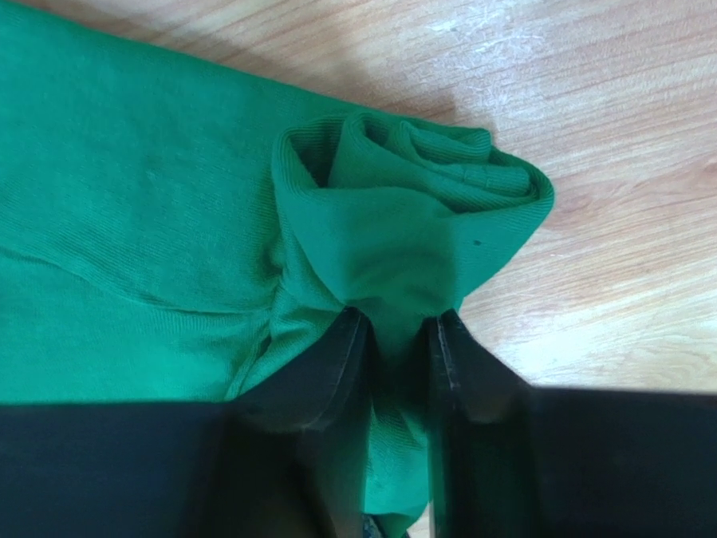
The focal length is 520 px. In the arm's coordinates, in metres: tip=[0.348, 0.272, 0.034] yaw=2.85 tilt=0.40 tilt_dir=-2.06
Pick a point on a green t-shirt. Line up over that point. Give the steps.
Green t-shirt: pixel (156, 205)
Where the gripper would land: (394, 308)
Offset right in the picture ≈ -0.066 m
Offset up in the picture ≈ 0.030 m
Picture right, in the arm's axes = (cos(yaw), sin(yaw)) = (cos(2.85), sin(2.85)) = (-0.958, 0.287)
Picture up, in the arm's axes = (-sin(yaw), cos(yaw)) = (-0.287, -0.958)
Move = offset right · picture right + offset up · picture up = -0.066 · (-0.958, 0.287) + 0.030 · (-0.287, -0.958) = (0.055, -0.048) m
Goal = tip + move = (0.348, 0.272) + (0.055, -0.048) = (0.403, 0.224) m
Distance to move = √(0.055² + (-0.048)²) = 0.073 m
Already lined up (within 0.02 m)? 0.073 ≥ 0.02, so no
